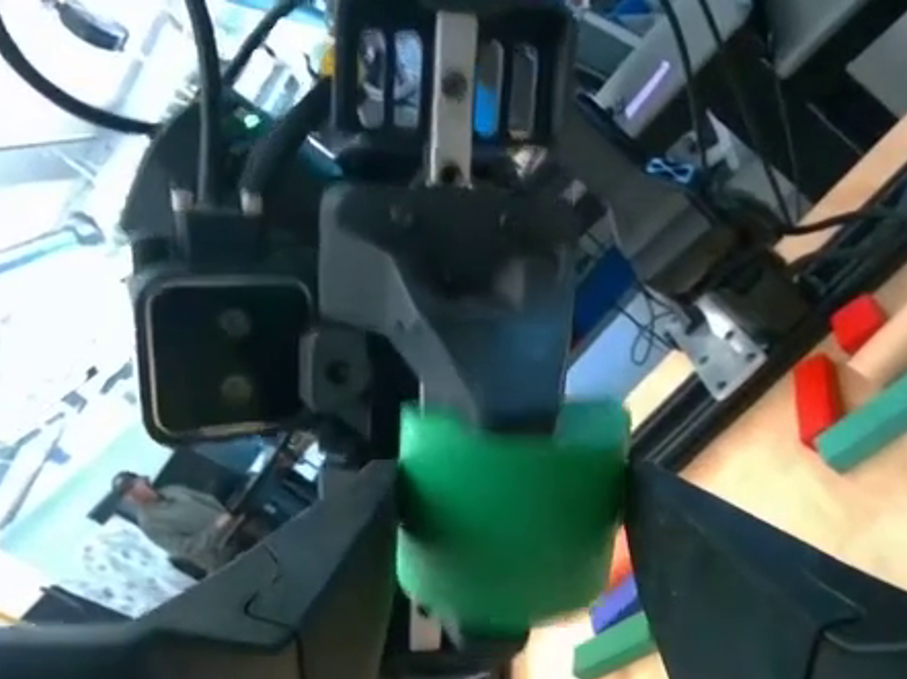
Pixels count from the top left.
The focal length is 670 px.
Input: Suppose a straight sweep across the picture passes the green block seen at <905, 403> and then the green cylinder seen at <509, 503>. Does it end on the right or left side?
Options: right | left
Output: left
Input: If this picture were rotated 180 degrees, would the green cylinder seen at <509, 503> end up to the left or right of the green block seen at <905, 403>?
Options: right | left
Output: right
